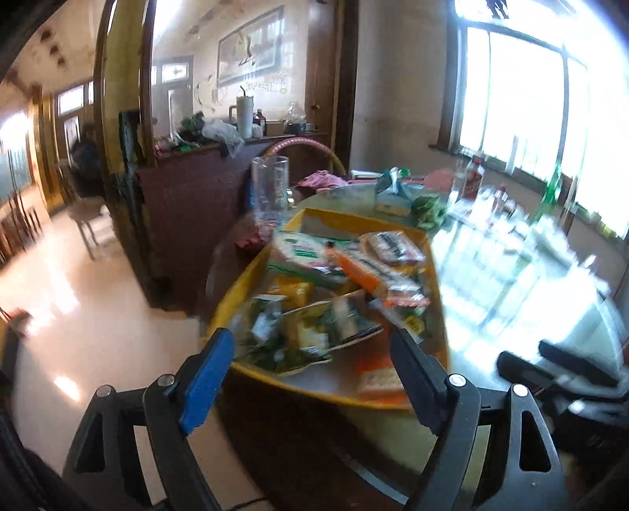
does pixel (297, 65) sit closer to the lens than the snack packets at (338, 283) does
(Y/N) N
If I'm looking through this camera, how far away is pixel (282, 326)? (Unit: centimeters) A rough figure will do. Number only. 22
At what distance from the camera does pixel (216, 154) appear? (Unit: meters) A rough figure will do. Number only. 1.09
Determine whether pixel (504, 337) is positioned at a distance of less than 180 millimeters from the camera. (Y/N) N
